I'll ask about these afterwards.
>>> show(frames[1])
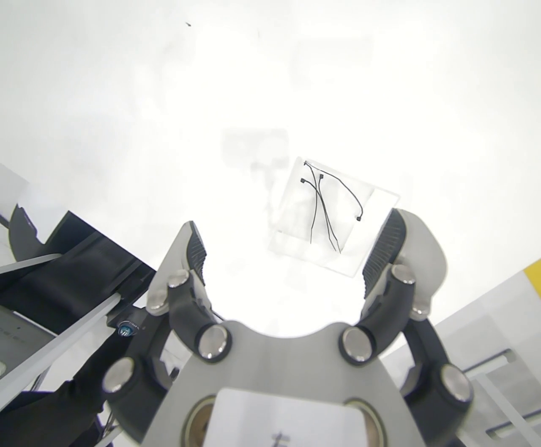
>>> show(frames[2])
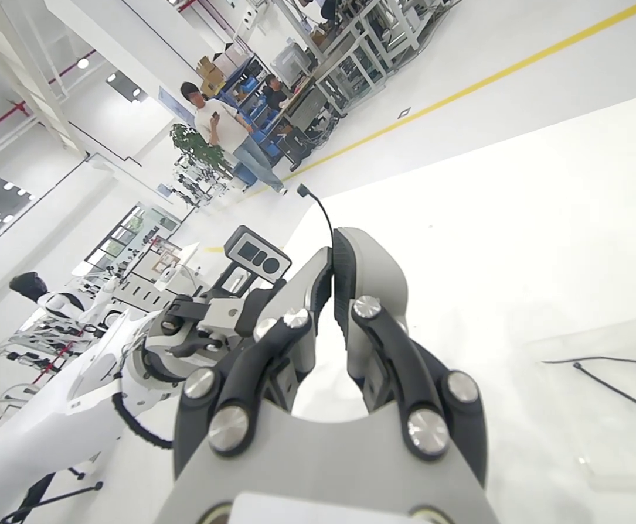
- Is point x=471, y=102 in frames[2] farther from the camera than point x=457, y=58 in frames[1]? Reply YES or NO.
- YES.
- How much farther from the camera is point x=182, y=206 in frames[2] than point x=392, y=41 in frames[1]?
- 230.1 inches.
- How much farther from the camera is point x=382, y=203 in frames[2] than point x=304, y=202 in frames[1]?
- 15.1 inches.
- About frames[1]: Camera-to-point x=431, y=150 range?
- 7.6 inches.
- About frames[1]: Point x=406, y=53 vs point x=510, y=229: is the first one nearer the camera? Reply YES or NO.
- YES.
